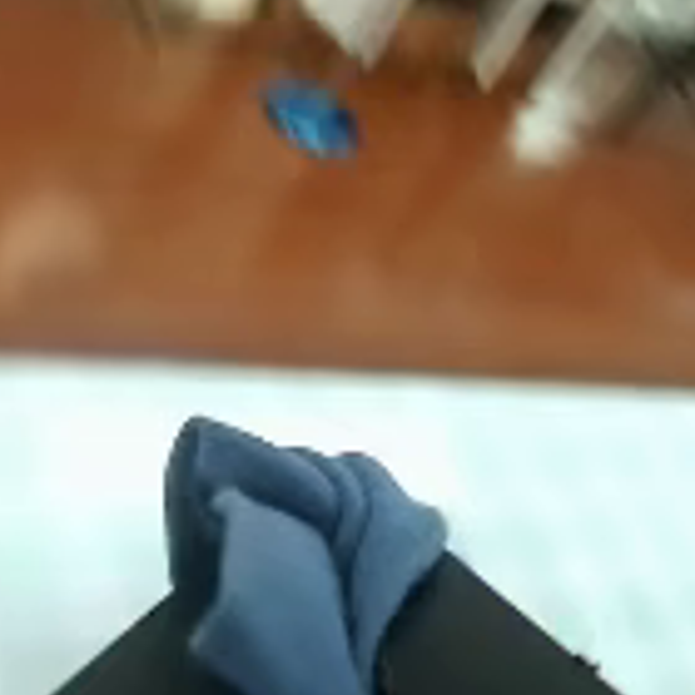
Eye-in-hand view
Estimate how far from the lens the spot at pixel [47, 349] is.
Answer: roughly 79.4 cm
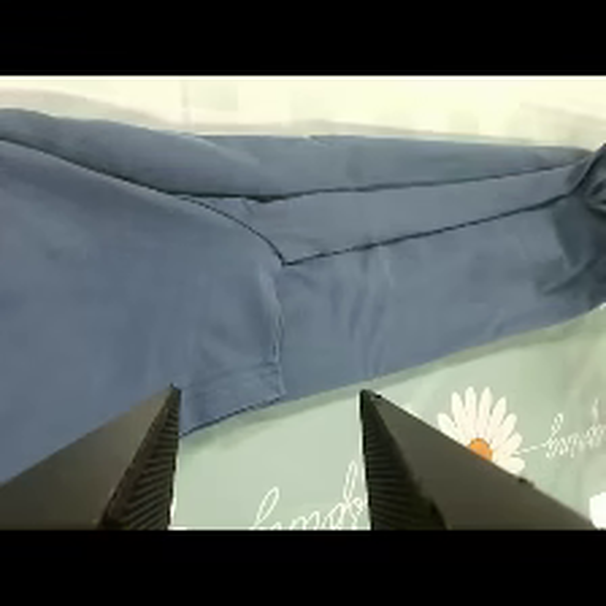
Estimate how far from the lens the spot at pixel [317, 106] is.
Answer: roughly 43.2 cm
